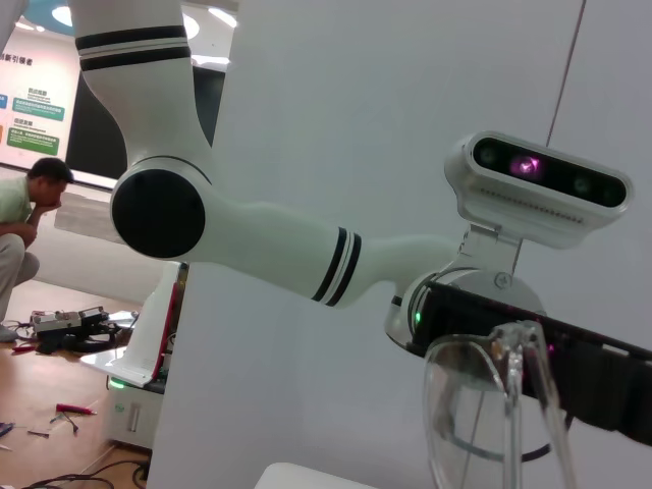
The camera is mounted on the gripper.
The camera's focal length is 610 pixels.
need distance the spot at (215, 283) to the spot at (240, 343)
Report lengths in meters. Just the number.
0.080
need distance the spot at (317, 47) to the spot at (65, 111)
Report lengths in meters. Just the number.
3.982
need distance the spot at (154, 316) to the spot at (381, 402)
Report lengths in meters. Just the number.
1.506
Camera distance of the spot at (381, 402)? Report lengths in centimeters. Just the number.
73.8
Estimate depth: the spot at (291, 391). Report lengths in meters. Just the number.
0.752
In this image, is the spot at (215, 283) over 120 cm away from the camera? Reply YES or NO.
NO
